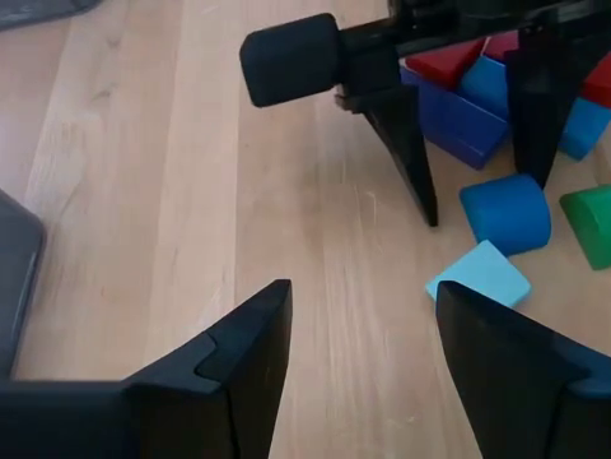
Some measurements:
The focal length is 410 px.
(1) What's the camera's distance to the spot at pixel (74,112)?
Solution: 290mm
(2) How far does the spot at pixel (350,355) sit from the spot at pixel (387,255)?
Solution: 52mm
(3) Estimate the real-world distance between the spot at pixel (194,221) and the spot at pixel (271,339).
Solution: 164mm
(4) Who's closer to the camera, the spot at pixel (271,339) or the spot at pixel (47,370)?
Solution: The spot at pixel (271,339)
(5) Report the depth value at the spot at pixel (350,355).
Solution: 189mm
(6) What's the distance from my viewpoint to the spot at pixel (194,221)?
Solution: 235mm
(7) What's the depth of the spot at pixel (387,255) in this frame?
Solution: 205mm
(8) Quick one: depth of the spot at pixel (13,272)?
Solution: 227mm
